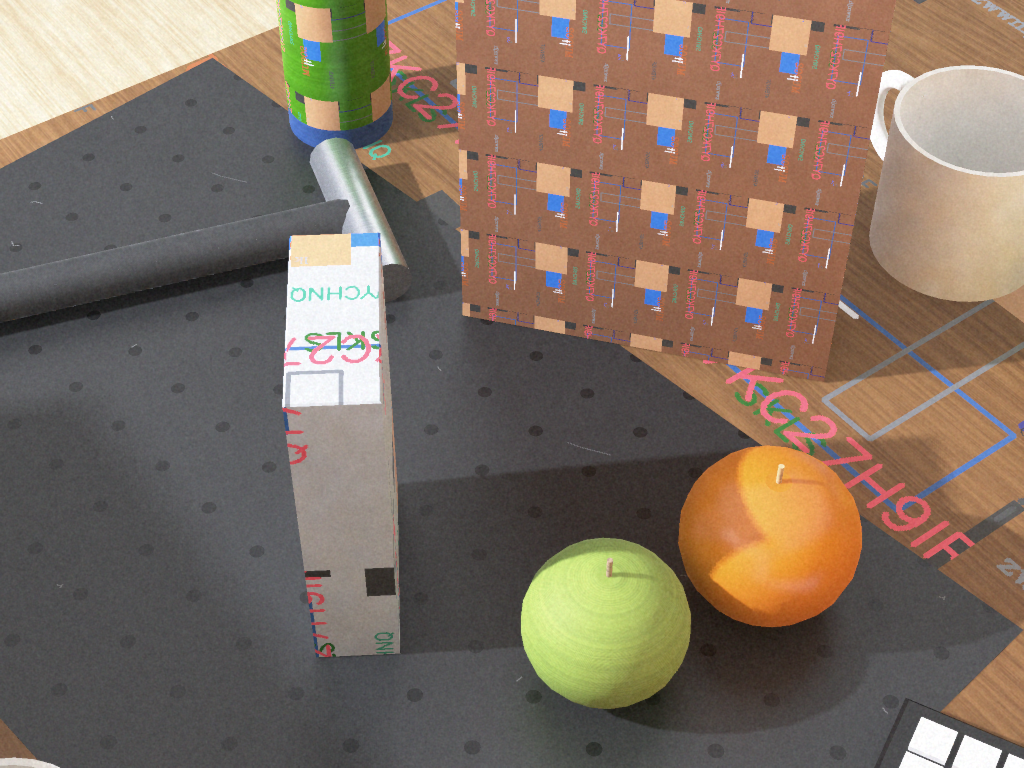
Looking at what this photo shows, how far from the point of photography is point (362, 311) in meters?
0.706

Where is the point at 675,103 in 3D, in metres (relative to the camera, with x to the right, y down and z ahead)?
(0.074, -0.127, 0.807)

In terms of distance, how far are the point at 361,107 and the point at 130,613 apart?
13.60 inches

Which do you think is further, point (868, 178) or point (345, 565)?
point (868, 178)

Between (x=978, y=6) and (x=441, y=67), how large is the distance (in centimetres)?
34.7

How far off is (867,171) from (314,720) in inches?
18.46

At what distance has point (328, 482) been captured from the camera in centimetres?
70.5

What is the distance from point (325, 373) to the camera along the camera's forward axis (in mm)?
683

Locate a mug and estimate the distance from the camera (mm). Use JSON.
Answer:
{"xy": [945, 204], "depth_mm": 908}

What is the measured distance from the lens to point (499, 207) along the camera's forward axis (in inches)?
34.61

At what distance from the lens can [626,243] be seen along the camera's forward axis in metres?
0.875

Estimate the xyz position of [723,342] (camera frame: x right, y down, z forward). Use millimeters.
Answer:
(108, -21, 906)

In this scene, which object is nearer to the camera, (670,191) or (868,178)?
(670,191)

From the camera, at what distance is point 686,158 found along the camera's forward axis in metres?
0.827

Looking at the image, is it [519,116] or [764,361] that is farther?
[764,361]

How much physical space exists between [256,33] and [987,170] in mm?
1739

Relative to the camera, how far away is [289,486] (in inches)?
33.87

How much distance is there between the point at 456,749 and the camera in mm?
760
